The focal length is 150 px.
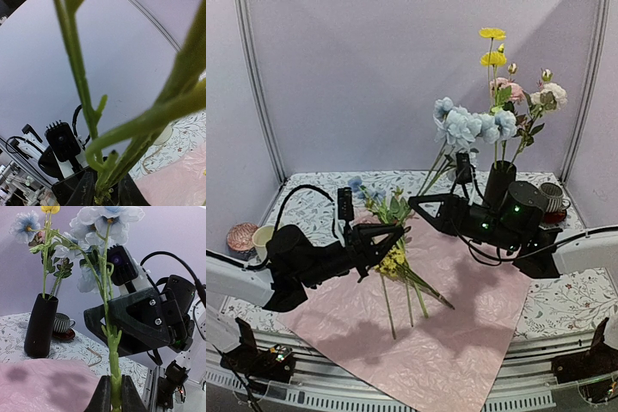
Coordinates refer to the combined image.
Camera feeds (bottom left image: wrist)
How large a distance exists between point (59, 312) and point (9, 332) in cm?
41.8

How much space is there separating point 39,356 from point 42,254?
1.104 ft

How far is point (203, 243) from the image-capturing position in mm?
561

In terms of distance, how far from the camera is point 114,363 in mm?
88

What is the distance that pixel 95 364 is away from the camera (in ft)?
1.82

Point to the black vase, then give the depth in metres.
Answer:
[40,326], 0.429 metres

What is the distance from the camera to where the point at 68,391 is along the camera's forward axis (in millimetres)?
370

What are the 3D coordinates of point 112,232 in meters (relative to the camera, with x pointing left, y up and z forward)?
(-0.009, 0.083, 0.144)

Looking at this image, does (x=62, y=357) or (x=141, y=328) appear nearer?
(x=141, y=328)

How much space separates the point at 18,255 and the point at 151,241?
0.65 m

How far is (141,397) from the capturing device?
439 millimetres

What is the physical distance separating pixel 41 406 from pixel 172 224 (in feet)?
2.97

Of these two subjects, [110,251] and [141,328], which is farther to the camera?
[110,251]

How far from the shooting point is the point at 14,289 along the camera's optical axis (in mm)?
612

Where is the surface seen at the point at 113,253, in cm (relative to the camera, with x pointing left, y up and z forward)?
(-1.3, 7.5, 18.7)

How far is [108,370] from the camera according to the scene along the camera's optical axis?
0.55 metres

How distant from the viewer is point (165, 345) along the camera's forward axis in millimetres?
134

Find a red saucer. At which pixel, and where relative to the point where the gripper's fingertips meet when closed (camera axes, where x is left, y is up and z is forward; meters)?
(68, 335), offset (0.172, -0.075, 0.585)

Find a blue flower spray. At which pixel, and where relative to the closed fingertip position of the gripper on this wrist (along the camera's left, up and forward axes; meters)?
(108, 214), offset (0.005, 0.149, 0.037)

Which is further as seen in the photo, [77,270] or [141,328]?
[77,270]
